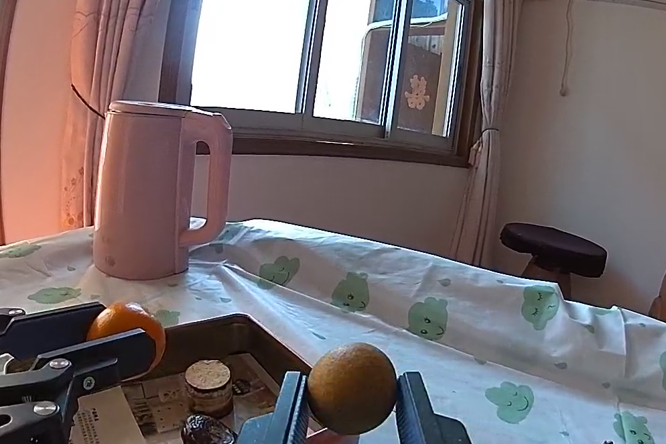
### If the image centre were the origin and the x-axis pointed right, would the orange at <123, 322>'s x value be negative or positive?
negative

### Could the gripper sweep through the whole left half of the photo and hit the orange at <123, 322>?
yes

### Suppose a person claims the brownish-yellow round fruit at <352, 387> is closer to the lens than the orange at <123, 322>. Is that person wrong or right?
right

